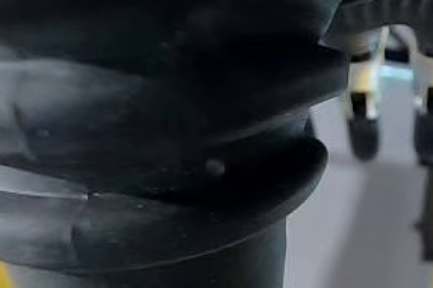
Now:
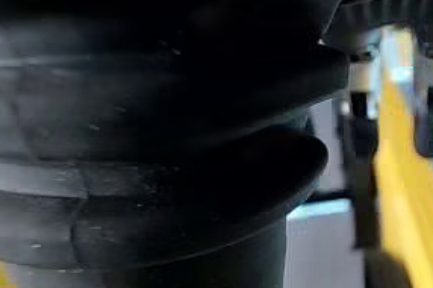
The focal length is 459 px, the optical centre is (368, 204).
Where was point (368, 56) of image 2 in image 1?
on the gripper
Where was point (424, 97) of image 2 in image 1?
on the gripper
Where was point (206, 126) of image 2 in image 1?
on the gripper
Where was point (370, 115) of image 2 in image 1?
on the gripper
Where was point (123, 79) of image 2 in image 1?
on the gripper
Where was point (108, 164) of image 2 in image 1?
on the gripper
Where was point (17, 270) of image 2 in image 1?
on the gripper
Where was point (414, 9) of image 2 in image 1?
on the gripper
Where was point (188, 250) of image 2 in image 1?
on the gripper
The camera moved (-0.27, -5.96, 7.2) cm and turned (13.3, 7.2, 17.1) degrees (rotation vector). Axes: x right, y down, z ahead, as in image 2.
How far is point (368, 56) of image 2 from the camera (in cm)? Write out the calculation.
Same point in image 1: it moves with the camera, so can't triangulate
Estimated depth ~ 15.0 cm
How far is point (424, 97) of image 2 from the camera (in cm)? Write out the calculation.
Same point in image 1: it moves with the camera, so can't triangulate
Estimated depth ~ 18.5 cm
